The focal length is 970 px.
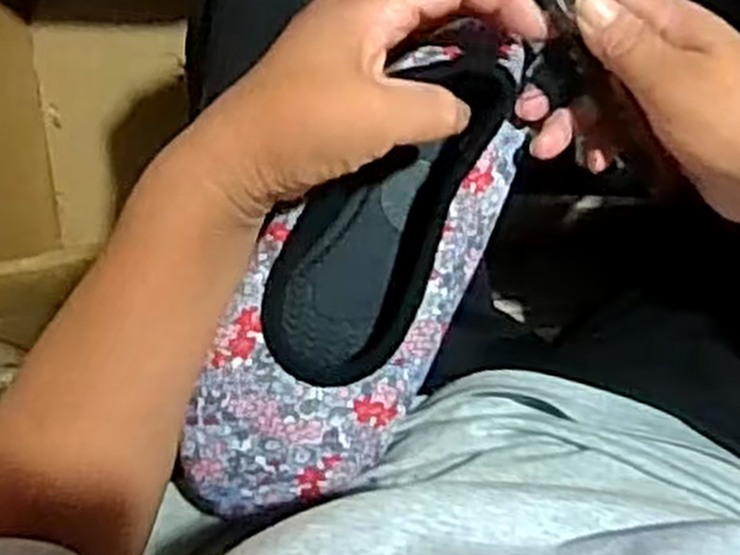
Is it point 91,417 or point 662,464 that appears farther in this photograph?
point 662,464

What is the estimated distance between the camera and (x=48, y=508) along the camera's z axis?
399mm

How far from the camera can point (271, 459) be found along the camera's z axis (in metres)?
0.43

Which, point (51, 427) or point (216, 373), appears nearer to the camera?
point (51, 427)

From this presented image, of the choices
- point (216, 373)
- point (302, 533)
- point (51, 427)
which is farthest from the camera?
point (216, 373)

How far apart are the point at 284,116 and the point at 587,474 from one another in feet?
0.69

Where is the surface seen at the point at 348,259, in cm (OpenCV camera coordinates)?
(-1.0, -0.9, 45.1)

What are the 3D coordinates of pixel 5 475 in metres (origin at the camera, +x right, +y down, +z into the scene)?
(-0.147, 0.080, 0.392)

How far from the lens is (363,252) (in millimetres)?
452

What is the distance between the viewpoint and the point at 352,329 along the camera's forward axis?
0.45m

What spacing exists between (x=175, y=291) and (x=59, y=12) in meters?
0.59

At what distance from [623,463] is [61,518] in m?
0.25

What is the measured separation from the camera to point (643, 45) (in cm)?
38.4

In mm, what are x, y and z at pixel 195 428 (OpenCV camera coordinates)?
(-78, 67, 430)

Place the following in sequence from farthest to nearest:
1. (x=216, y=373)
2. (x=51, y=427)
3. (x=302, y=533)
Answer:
1. (x=216, y=373)
2. (x=51, y=427)
3. (x=302, y=533)

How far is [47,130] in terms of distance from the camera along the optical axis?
89.0cm

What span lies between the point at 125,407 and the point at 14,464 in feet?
0.16

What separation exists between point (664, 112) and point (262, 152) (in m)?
0.16

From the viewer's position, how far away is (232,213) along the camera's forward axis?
0.39m

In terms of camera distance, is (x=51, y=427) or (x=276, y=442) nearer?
(x=51, y=427)

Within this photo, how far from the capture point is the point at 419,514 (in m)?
0.36

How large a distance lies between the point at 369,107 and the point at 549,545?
17.9 cm

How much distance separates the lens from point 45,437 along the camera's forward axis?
385mm
